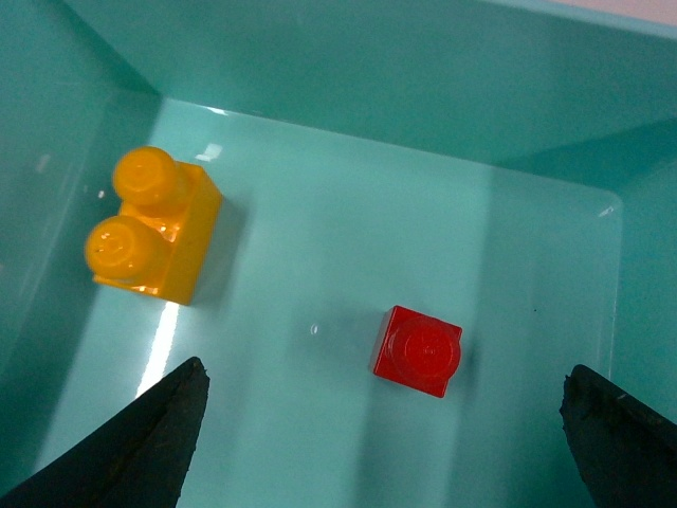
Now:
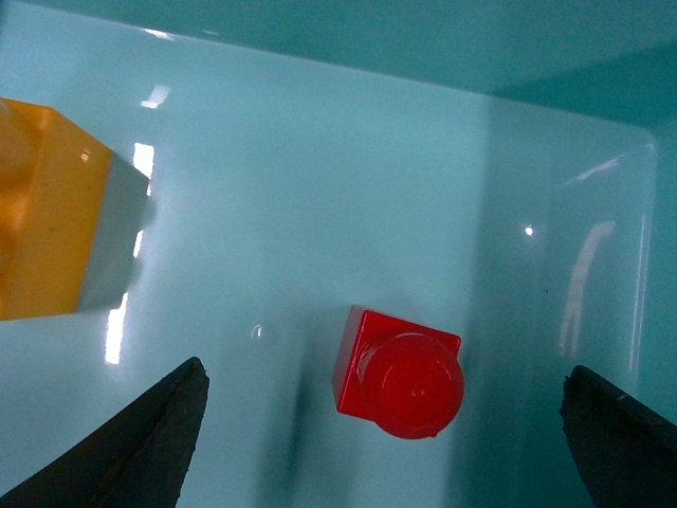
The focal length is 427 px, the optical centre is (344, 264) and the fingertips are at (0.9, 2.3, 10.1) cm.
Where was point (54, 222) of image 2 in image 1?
[191, 238]
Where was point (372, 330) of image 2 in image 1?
[399, 318]
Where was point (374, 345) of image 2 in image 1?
[401, 325]
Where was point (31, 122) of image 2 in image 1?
[189, 175]
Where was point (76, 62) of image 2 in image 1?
[204, 137]
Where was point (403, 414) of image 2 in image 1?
[418, 365]
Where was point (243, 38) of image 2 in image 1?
[314, 122]
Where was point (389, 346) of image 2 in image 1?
[410, 322]
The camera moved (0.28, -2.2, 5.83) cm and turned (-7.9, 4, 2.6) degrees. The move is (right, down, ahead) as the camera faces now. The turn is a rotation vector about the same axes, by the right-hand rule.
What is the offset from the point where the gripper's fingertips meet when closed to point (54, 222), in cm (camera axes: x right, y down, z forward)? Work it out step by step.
Same point in image 1: (191, 238)
Lens distortion: small
Corrected for the turn = (191, 238) rotated by (7.9, -4, -2.6) degrees = (151, 184)
Disparity in x = 151 − 54 = 97 px
Pixels from centre = 151 − 344 = -193 px
Depth = (focal length × move right − pixels from centre × move ahead) / disparity = (427 × 0.28 − (-193) × 5.83) / 97 = (119.56 − (-1125.19)) / 97 = 1244.75 / 97 = 12.8 cm
Right of the camera = (x − centre x) × depth / focal length = (54 − 344) × 12.8 / 427 = -8.7 cm
Down from the camera = (y − centre y) × depth / focal length = (222 − 264) × 12.8 / 427 = -1.3 cm
From the fingertips = (right, down, depth) − fingertips = (-8.7, -1.3, 12.8) − (0.9, 2.3, 10.1) = (-9.6, -3.6, 2.7) cm
Between the fingers? no
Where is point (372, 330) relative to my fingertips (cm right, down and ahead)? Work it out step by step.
Same point in image 1: (399, 318)
Lens distortion: small
Corrected for the turn = (399, 318) rotated by (7.9, -4, -2.6) degrees = (370, 257)
Disparity in y = 257 − 330 = -73 px
Pixels from centre = 257 − 264 = -7 px
Depth = (focal length × move down − pixels from centre × move ahead) / disparity = (427 × (-2.2) − (-7) × 5.83) / (-73) = (-939.4 − (-40.81)) / (-73) = -898.59 / (-73) = 12.3 cm
Right of the camera = (x − centre x) × depth / focal length = (372 − 344) × 12.3 / 427 = 0.8 cm
Down from the camera = (y − centre y) × depth / focal length = (330 − 264) × 12.3 / 427 = 1.9 cm
From the fingertips = (right, down, depth) − fingertips = (0.8, 1.9, 12.3) − (0.9, 2.3, 10.1) = (-0.1, -0.4, 2.2) cm
Between the fingers? no
